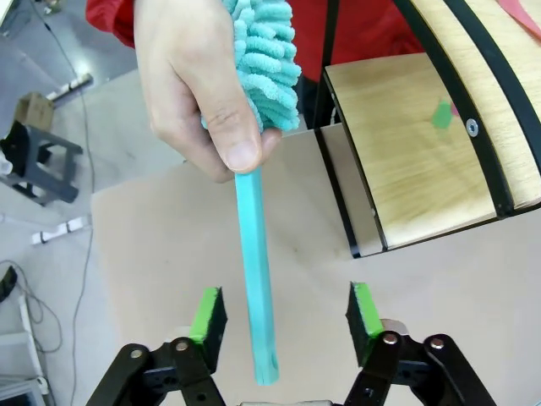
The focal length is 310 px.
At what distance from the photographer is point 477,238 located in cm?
41.3

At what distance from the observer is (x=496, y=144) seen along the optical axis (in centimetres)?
9.6

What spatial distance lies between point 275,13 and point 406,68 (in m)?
0.211

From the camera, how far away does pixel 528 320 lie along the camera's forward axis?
37.4 centimetres

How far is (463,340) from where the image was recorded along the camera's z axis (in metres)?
0.381

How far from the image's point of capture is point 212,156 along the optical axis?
15.0 centimetres

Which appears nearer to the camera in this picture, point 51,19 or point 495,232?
point 495,232

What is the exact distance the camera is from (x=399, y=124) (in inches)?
11.33

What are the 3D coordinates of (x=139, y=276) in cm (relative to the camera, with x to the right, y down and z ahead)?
(-21.0, 10.4, 43.6)

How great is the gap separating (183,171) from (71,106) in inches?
69.34

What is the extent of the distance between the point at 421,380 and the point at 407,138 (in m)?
0.250

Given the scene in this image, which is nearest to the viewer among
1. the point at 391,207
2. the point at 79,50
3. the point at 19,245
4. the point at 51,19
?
the point at 391,207

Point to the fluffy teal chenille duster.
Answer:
(255, 255)

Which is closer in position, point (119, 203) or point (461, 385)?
point (461, 385)

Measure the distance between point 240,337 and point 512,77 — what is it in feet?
1.389

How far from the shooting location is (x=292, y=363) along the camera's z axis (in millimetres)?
397

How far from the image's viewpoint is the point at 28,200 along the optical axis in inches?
58.46

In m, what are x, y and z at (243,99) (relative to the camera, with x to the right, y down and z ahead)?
(-0.014, -0.047, 0.125)
